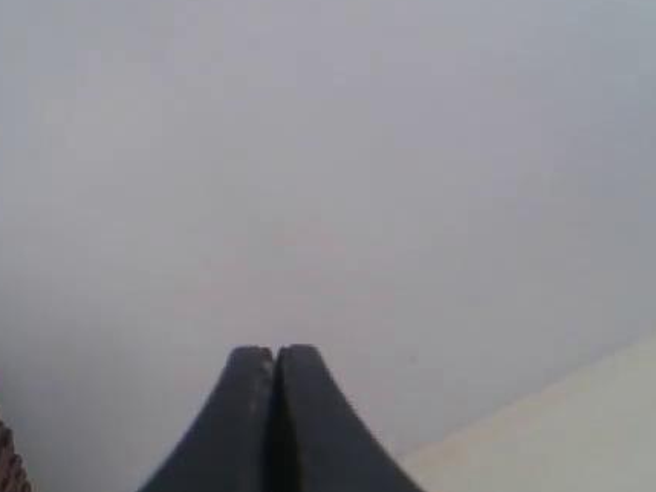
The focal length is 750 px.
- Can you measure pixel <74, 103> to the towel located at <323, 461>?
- Not in the image
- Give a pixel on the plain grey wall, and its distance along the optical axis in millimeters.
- <318, 84>, 644 millimeters
